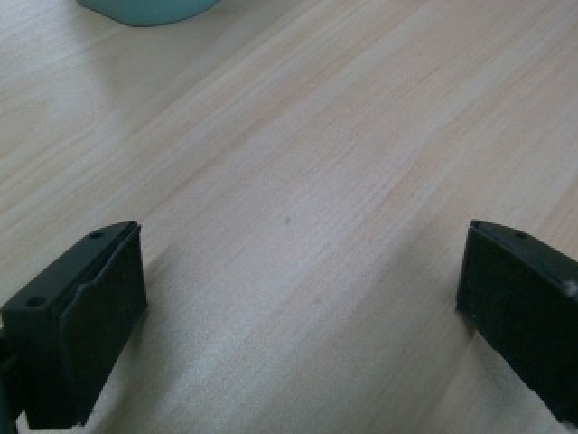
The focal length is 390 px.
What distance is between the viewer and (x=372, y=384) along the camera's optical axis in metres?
0.098

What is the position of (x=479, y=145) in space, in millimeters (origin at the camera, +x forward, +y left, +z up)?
(134, -63, 24)

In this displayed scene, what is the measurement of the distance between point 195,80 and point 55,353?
109 mm

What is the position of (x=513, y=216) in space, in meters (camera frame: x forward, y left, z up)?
(0.122, -0.067, 0.000)

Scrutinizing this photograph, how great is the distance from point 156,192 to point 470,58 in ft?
0.416

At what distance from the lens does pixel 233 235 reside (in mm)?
114

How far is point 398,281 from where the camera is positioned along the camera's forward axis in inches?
4.36

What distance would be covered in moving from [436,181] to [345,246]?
37 mm

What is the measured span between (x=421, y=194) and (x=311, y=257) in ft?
0.134

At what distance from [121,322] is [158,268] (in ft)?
0.098

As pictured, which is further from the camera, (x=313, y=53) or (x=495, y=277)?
(x=313, y=53)

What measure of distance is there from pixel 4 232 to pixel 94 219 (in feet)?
0.087

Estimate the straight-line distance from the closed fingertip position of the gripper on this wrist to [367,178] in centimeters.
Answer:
3.2

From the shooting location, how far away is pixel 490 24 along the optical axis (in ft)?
0.535

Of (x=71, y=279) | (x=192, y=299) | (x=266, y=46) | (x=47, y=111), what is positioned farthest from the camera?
(x=266, y=46)

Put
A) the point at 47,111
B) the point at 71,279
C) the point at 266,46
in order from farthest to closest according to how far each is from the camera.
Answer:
the point at 266,46
the point at 47,111
the point at 71,279

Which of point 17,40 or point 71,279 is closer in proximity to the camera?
point 71,279

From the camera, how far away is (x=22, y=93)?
0.134m

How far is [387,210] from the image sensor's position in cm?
12.1

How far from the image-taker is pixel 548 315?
0.069 m

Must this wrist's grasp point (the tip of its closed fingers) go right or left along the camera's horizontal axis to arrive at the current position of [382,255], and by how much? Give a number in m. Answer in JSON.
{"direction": "right", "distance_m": 0.024}

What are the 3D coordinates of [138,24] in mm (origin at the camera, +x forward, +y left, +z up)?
(149, 59, 75)

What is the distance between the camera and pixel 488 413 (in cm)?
9.7

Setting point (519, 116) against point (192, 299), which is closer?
point (192, 299)

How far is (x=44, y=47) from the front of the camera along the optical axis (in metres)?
0.145

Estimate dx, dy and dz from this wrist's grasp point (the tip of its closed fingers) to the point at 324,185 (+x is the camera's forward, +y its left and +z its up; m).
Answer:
(0.010, -0.009, 0.017)

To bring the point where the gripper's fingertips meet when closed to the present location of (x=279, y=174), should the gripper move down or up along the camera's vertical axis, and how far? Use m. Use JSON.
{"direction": "up", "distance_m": 0.021}
